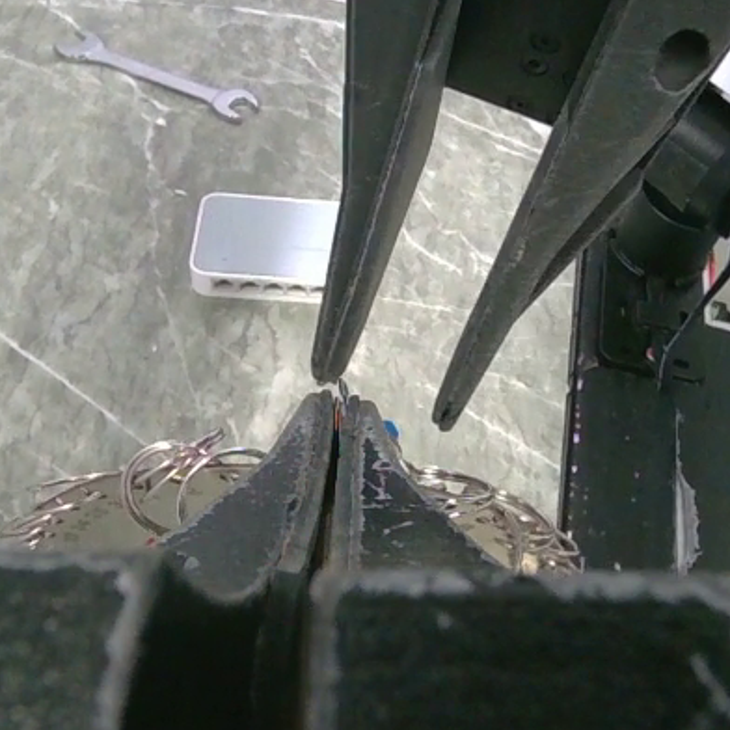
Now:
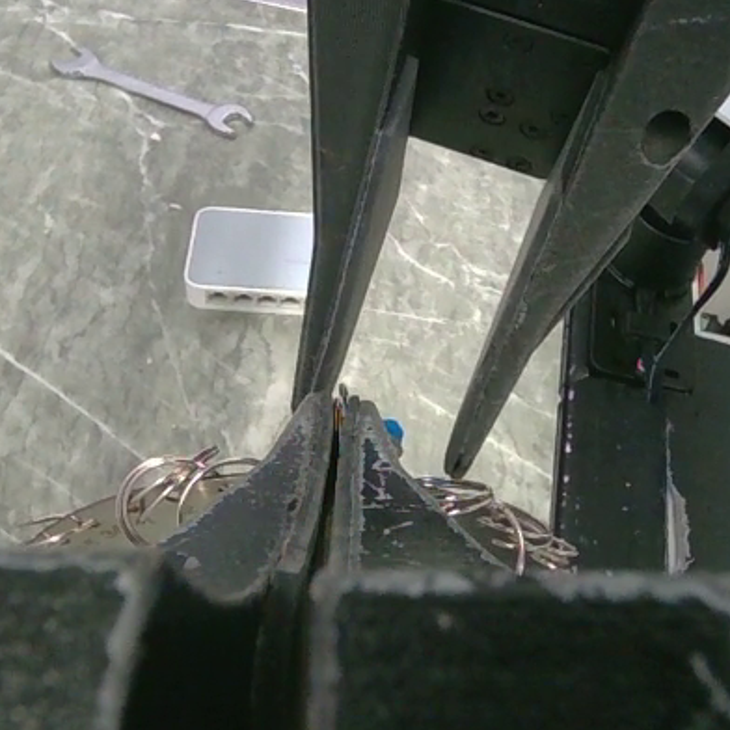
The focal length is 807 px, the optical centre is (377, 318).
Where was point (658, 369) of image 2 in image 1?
[668, 359]
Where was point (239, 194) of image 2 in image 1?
[244, 180]
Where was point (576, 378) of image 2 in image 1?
[585, 368]
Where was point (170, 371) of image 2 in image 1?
[175, 359]
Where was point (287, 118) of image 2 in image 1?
[294, 103]
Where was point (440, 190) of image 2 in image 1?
[447, 177]
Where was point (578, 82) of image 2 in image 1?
moved
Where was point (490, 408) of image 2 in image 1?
moved
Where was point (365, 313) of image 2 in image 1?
[372, 301]
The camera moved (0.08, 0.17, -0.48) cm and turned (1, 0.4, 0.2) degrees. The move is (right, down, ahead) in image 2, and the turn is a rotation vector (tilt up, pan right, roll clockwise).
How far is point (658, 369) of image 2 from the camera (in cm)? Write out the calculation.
Match in image 1: (668, 359)
Lens distortion: small
Corrected for the turn = (668, 359) rotated by (-1, -0.4, -0.2) degrees = (662, 372)
Parallax in x = 662 − 658 = 4 px, too small to triangulate
Depth by eye ≈ 51.2 cm
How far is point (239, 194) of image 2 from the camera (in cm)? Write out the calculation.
Match in image 1: (244, 180)
Lens distortion: small
Corrected for the turn = (244, 180) rotated by (-1, -0.4, -0.2) degrees = (238, 195)
Parallax in x = 238 − 239 = -1 px, too small to triangulate
Depth by eye ≈ 57.9 cm
